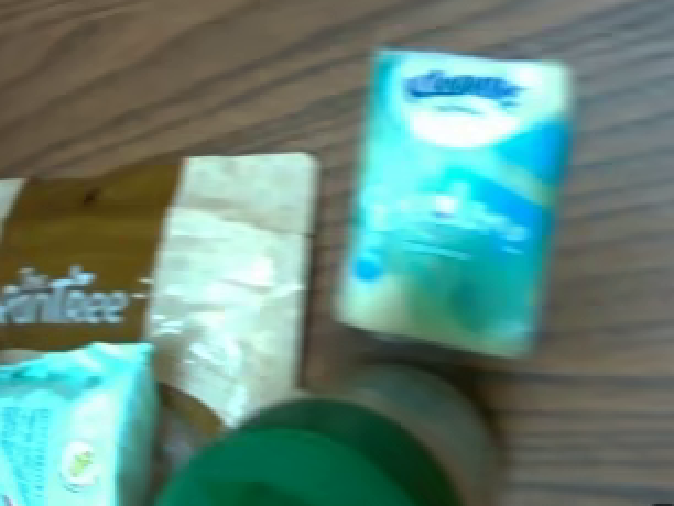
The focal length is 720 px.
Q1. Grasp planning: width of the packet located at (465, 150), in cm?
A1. 4.9 cm or so.

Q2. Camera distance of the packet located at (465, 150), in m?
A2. I'd estimate 0.178 m.

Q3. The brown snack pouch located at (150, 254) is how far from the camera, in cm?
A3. The depth is 21.5 cm.

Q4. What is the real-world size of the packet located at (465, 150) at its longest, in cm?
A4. It's about 7.2 cm long.

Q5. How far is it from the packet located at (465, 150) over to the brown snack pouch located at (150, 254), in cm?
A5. Roughly 9.8 cm in a straight line.

